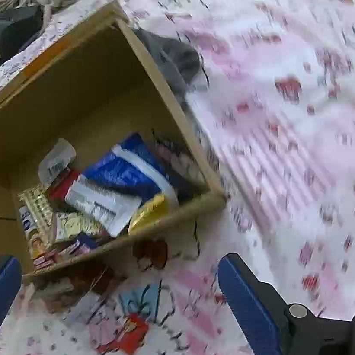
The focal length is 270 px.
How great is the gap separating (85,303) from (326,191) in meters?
0.258

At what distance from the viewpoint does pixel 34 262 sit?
29.3 centimetres

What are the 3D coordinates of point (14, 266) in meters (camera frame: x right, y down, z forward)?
(-0.065, 0.037, 0.089)

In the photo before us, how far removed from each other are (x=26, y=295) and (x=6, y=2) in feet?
3.652

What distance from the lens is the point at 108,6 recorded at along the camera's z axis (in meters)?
0.343

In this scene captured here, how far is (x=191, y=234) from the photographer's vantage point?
257mm

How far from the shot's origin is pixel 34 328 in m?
0.265

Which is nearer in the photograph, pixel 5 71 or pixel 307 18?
pixel 307 18

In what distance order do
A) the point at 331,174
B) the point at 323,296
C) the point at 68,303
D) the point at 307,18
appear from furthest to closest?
the point at 307,18 > the point at 68,303 > the point at 331,174 > the point at 323,296

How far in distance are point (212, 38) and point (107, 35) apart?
0.571 ft

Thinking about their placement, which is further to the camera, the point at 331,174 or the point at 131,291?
the point at 131,291

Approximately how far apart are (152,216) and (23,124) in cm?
19.5

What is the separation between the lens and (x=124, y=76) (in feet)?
0.940

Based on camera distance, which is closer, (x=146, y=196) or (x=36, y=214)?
(x=146, y=196)

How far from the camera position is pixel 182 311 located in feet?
0.734

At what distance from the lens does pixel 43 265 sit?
11.39 inches

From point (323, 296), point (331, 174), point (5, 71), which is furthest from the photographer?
point (5, 71)

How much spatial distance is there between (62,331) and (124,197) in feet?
0.588

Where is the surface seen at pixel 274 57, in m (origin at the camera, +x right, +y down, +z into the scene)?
(0.123, -0.142, 0.283)

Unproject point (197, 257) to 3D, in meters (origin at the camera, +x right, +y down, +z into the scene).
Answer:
(0.021, 0.075, 0.244)

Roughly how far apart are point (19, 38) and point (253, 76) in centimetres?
85.0

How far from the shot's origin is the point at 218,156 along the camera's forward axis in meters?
0.274

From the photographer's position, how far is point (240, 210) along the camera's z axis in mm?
246
